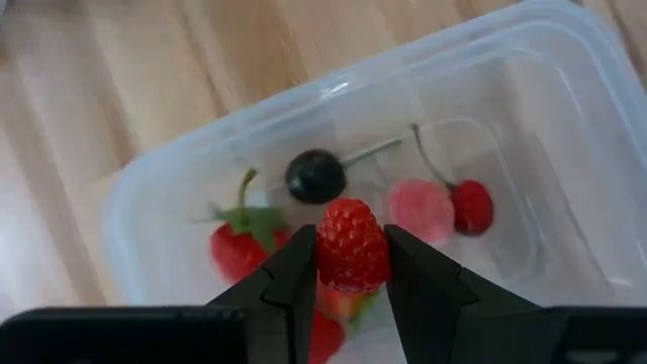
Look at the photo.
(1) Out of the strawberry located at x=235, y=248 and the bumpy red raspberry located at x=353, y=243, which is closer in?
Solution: The closer one is the bumpy red raspberry.
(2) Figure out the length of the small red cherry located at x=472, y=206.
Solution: Around 1.0 inches, longest side.
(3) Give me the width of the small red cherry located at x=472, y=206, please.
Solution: roughly 0.7 inches
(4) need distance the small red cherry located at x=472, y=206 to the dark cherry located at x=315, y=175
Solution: The distance is about 2.8 inches.
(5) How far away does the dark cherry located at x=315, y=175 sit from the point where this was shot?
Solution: Close to 5.8 inches.
